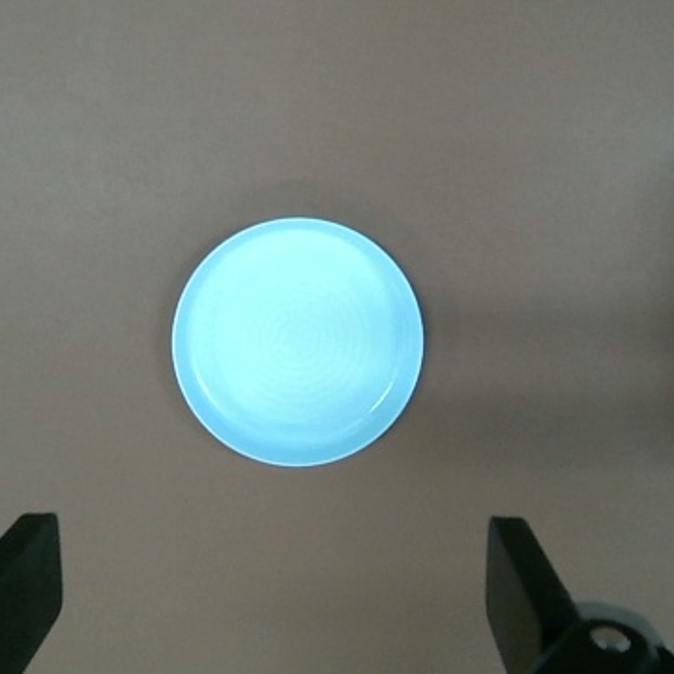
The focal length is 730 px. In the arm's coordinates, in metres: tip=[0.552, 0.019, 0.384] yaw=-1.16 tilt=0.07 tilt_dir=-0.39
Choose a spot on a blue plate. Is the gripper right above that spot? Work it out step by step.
Blue plate: at (298, 341)
Where the gripper would land: (281, 345)
Gap right in the picture ≈ 0.013 m
Gap up in the picture ≈ 0.003 m
Picture right, in the arm's axes = (cos(yaw), sin(yaw)) = (cos(-1.16), sin(-1.16)) = (0.399, -0.917)
Picture up, in the arm's axes = (-sin(yaw), cos(yaw)) = (0.917, 0.399)
Move = gap right × picture right + gap up × picture up = 0.013 × (0.399, -0.917) + 0.003 × (0.917, 0.399) = (0.008, -0.011) m
Target = tip + move = (0.552, 0.019) + (0.008, -0.011) = (0.560, 0.008) m
Length of the move = √(0.008² + (-0.011)²) = 0.014 m
Lined up (within 0.02 m)? 0.014 < 0.02, so yes
